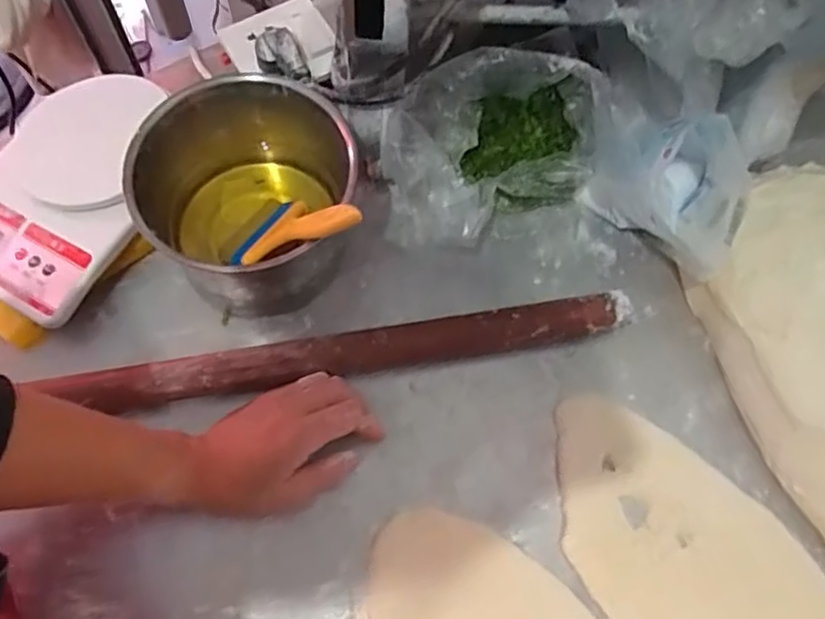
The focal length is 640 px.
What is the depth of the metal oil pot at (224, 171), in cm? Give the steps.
Endpoints: (241, 74), (241, 316)
Actual size: about 18.2 cm
Size in pixels = 316 - 74 = 242 px
Depth = focal length * actual size / size in pixels = 640 * 18.2 / 242 = 48.1 cm
